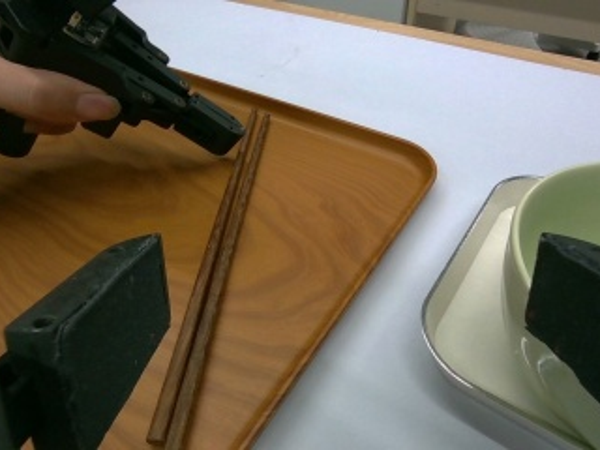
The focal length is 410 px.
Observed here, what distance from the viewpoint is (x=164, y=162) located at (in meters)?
0.285

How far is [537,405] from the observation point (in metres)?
0.157

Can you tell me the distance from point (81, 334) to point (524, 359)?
0.146m

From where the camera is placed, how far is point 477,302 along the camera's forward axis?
195mm

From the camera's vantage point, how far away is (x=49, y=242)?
0.233 metres

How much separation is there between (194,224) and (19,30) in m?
0.122

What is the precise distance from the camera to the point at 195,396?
0.166m

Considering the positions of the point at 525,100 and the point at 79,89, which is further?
the point at 525,100

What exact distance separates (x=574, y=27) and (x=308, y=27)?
112.0 cm

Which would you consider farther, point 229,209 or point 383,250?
point 229,209

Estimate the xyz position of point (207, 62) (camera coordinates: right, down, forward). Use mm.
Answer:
(-93, -163, 412)

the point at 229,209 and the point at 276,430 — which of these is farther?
the point at 229,209

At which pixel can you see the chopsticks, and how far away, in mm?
[216, 272], 211 mm

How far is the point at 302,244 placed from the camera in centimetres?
22.4

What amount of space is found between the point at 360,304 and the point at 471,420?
67mm

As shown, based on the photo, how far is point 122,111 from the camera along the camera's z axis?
23.0cm

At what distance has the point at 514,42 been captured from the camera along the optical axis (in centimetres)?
168.4

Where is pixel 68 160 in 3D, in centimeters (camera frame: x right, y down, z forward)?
(-16.3, -4.6, 29.1)
